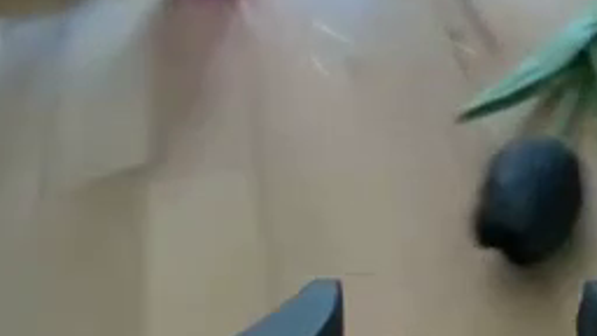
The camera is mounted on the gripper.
Prompt: how wide the black flower at (532, 197) is?
Response: 3.4 cm

